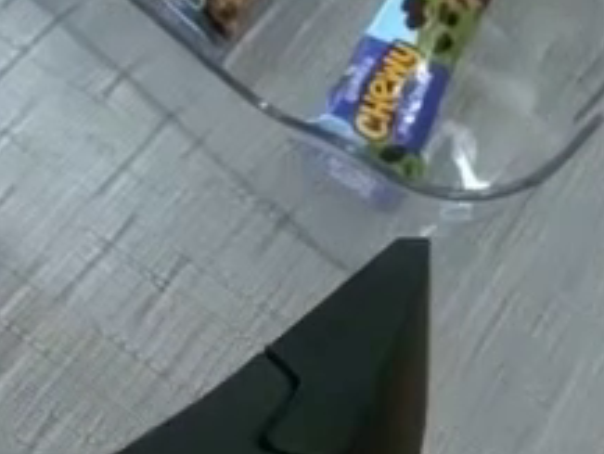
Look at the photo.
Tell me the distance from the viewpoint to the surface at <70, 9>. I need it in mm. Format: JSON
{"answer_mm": 306}
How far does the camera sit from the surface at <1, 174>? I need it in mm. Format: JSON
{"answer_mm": 288}
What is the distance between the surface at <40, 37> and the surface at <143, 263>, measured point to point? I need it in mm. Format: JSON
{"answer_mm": 83}
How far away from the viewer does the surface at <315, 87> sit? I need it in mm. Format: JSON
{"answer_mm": 301}
